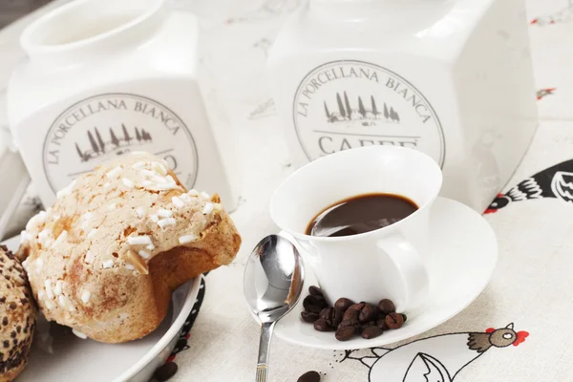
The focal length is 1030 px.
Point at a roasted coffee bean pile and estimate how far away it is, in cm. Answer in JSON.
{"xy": [350, 316], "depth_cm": 47.1}
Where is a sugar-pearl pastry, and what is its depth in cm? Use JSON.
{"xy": [123, 248], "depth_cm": 48.4}
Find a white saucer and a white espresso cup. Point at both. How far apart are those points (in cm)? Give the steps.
White saucer: pixel (446, 289), depth ~ 48.2 cm
White espresso cup: pixel (371, 249), depth ~ 46.8 cm
Offset across the image ~ 4.1 cm
Depth offset = 48.2 - 46.8 = 1.4 cm
Straight-line distance = sqrt(offset across the image**2 + depth offset**2) = sqrt(4.1**2 + 1.4**2) = 4.3 cm
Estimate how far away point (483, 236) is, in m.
0.502
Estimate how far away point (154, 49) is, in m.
0.590
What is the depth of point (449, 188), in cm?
55.5
